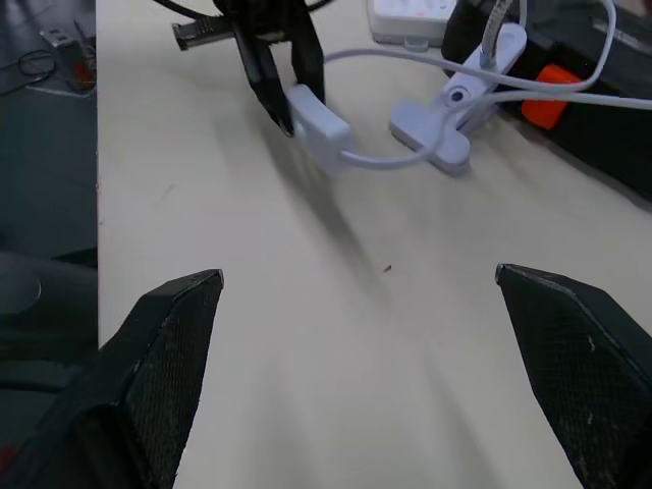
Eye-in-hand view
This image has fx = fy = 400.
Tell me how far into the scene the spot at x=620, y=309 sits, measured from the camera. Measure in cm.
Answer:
7.1 centimetres
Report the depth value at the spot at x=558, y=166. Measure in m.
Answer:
0.313 metres
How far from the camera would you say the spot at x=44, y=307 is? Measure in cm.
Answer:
34.8 centimetres
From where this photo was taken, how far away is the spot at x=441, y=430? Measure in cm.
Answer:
19.4 centimetres
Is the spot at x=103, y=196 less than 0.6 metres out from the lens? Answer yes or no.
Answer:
yes
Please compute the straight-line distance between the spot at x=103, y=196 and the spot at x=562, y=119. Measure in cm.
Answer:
33.2 centimetres
